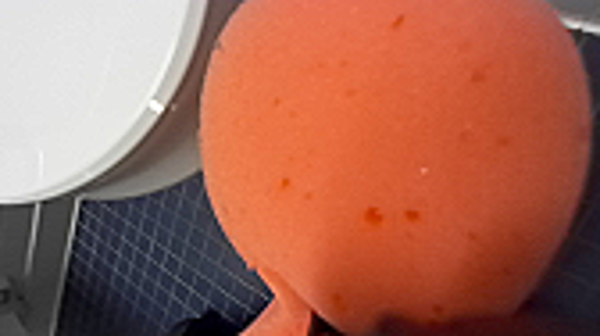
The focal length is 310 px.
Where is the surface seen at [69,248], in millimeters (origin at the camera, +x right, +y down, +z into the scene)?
(-701, 245, 978)

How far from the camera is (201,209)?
2.396 ft

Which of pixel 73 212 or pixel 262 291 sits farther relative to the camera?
pixel 73 212

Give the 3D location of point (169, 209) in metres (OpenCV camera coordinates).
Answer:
(-0.305, 0.096, 0.779)

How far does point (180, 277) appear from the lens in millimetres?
786

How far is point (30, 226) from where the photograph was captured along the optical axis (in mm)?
859

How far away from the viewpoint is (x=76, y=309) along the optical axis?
97.6cm

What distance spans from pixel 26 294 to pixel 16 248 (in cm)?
18.0

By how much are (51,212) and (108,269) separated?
0.232 metres

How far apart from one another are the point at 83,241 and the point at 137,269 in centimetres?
24.0

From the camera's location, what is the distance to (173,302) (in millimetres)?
801

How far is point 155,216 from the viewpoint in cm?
80.7

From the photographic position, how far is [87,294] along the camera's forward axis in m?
0.950

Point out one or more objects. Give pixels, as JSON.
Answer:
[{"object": "sponge", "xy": [394, 162]}]

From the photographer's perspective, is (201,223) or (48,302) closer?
(201,223)

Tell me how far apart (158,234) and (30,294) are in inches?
19.95

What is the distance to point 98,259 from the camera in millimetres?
924

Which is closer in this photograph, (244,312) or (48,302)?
(244,312)
